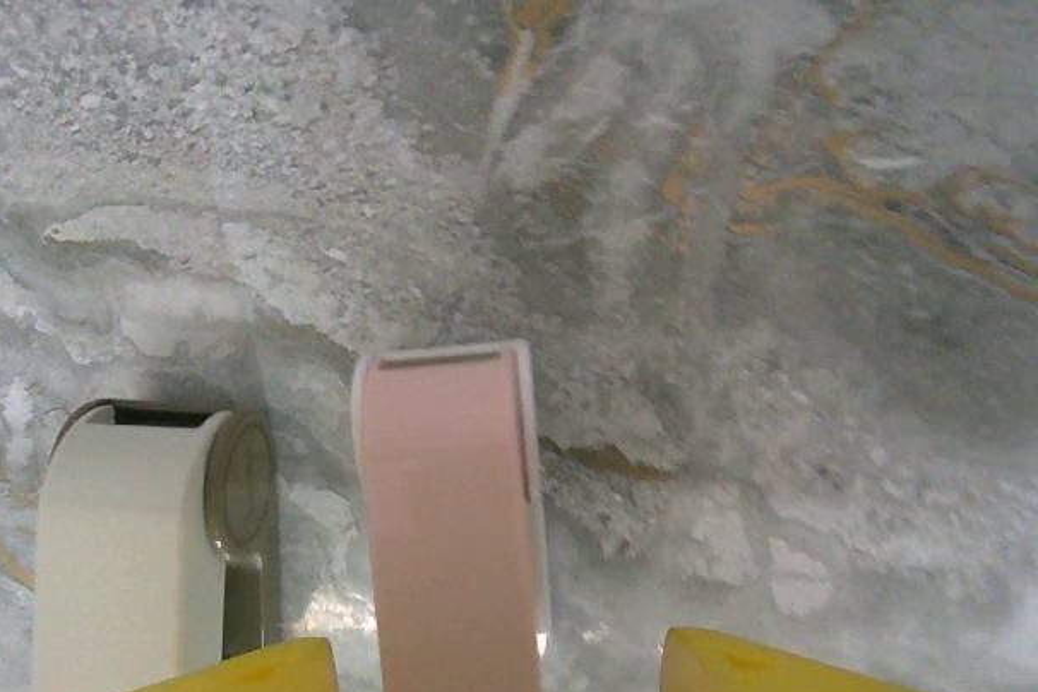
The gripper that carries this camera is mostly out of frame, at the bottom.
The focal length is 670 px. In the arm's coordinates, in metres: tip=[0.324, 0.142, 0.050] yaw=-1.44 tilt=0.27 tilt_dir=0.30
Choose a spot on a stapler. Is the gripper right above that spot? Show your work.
Stapler: at (156, 564)
Where the gripper would land: (499, 665)
Gap right in the image ≈ -0.049 m
Gap up in the image ≈ 0.014 m
Image right, in the arm's axes = (cos(yaw), sin(yaw)) = (cos(-1.44), sin(-1.44)) = (0.130, -0.991)
Image up, in the arm's axes = (-sin(yaw), cos(yaw)) = (0.991, 0.130)
Move = gap right × image right + gap up × image up = -0.049 × (0.130, -0.991) + 0.014 × (0.991, 0.130) = (0.008, 0.050) m
New position = tip + move = (0.324, 0.142) + (0.008, 0.050) = (0.332, 0.192) m
Distance to move = √(0.008² + 0.050²) = 0.051 m
Lined up (within 0.02 m)? 0.051 ≥ 0.02, so no
